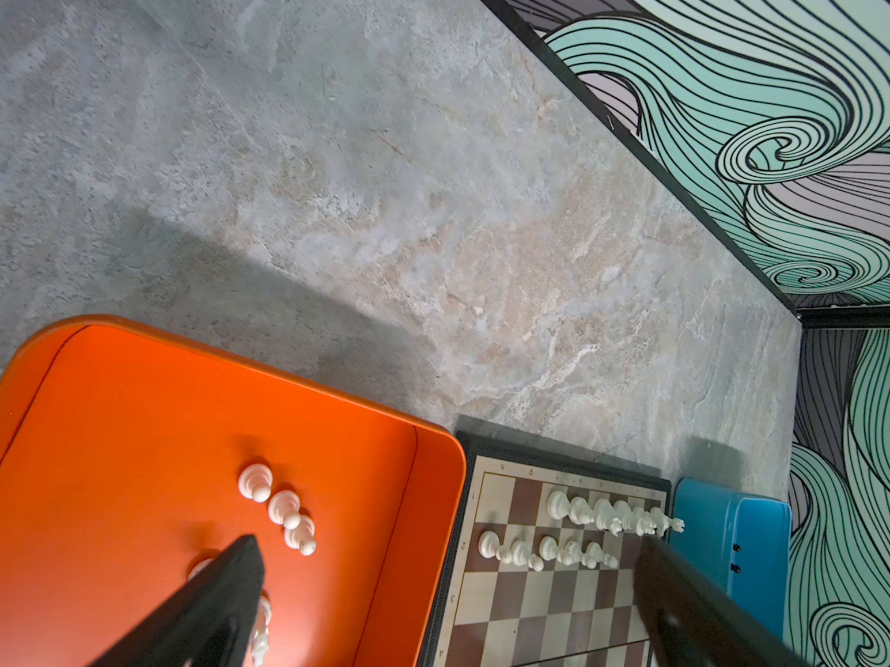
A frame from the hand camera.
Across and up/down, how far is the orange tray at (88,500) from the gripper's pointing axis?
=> 153 mm to the left, then 48 mm down
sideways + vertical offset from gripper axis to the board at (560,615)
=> 95 mm to the right, then 246 mm down
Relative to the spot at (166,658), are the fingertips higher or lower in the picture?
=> Higher
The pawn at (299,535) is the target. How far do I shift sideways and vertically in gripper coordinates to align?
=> 76 mm to the left, then 93 mm down
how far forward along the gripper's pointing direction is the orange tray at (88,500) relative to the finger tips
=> Approx. 60 mm
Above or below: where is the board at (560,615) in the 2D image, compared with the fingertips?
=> Below
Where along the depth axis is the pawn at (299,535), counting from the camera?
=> Approx. 204 mm
